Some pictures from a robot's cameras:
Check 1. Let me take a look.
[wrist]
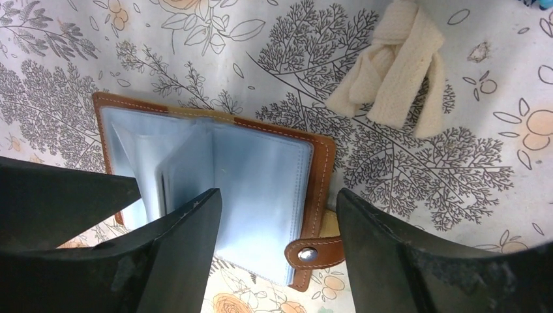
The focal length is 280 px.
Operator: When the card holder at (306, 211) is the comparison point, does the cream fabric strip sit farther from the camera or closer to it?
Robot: Closer
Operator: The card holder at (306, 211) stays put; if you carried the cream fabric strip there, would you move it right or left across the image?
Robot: Left
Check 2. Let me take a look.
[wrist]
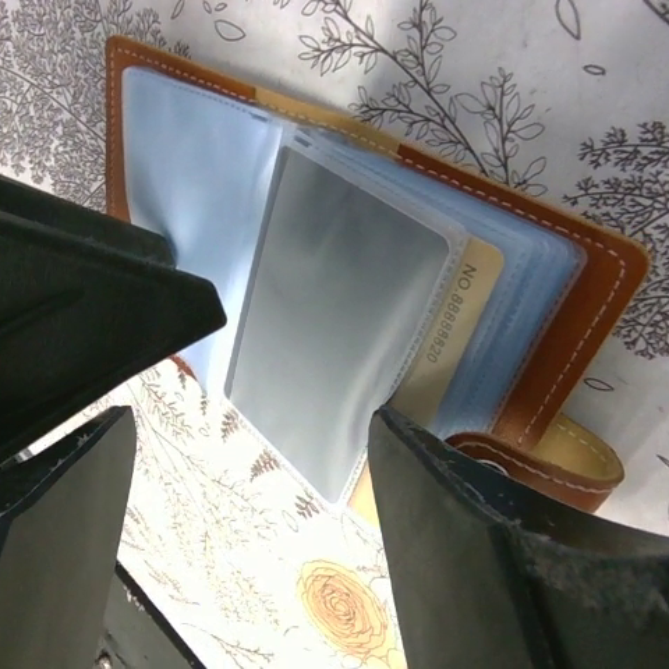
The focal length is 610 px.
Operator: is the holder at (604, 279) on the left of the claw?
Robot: No
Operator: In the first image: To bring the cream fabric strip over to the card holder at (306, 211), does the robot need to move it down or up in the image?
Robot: Down
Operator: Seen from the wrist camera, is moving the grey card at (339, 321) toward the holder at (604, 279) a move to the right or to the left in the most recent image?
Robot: Right
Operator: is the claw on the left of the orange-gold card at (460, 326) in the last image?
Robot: Yes
